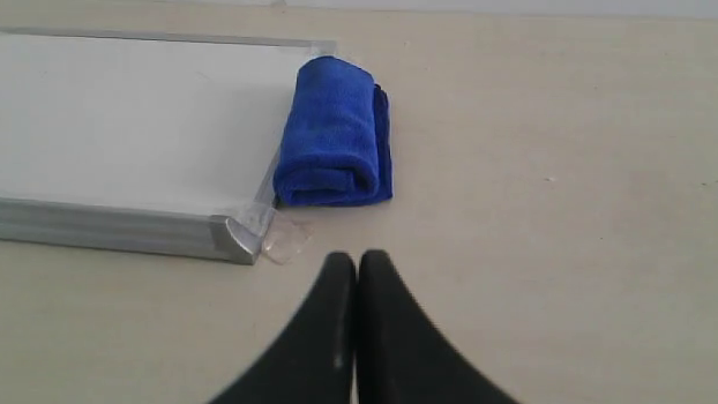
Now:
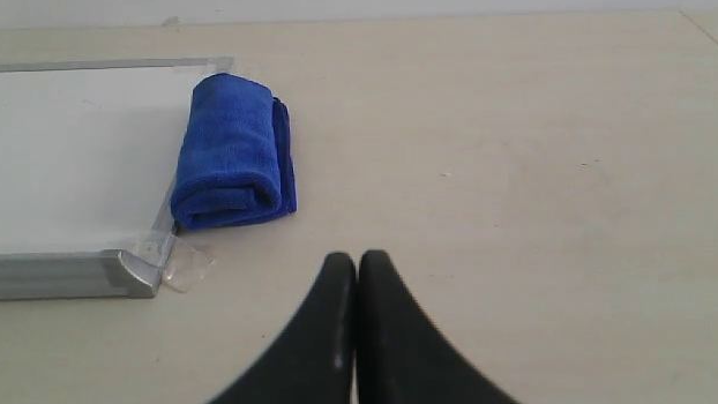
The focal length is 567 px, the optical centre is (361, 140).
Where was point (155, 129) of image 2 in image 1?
[259, 105]
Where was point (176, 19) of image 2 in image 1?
[283, 0]
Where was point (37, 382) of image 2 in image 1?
[145, 331]
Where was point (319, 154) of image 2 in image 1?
[416, 144]
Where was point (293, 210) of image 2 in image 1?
[389, 197]
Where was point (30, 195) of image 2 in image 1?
[146, 156]
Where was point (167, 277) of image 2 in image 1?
[266, 248]
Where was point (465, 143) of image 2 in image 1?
[569, 148]
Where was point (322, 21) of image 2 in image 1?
[425, 11]
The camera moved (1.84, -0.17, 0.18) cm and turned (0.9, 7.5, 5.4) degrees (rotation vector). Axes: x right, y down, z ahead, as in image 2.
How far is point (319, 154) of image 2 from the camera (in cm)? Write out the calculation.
In image 1: (416, 144)
Lens distortion: small
Without the rotation = (416, 144) rotated by (-0.9, -7.5, -5.4) degrees = (342, 151)
Shift in x = 342 - 319 = 23 px
Pixels from centre = 342 - 361 = -19 px
Depth = (focal length * move right - pixels from centre * move ahead) / shift = (567 * 1.84 - (-19) * 0.18) / 23 = (1043.28 - (-3.42)) / 23 = 1046.7 / 23 = 45.5 cm
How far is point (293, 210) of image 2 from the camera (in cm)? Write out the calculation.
In image 1: (389, 197)
Lens distortion: small
Without the rotation = (389, 197) rotated by (-0.9, -7.5, -5.4) degrees = (320, 207)
Shift in x = 320 - 293 = 27 px
Pixels from centre = 320 - 361 = -41 px
Depth = (focal length * move right - pixels from centre * move ahead) / shift = (567 * 1.84 - (-41) * 0.18) / 27 = (1043.28 - (-7.38)) / 27 = 1050.66 / 27 = 38.9 cm
